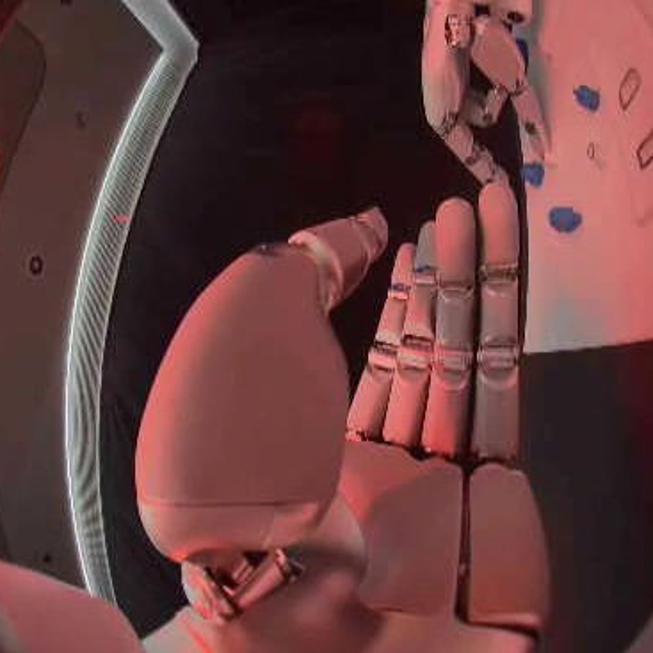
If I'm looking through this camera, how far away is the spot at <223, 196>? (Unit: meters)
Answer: Looks like 0.750 m.
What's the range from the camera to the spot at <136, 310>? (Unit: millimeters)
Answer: Looks like 922 mm.
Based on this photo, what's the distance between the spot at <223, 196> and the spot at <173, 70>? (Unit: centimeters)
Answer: About 96.0 cm, straight-line.
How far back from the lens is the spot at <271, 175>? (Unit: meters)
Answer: 0.682 m or so.
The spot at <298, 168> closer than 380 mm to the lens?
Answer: no
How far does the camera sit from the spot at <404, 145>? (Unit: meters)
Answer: The camera is 0.536 m from the spot at <404, 145>.
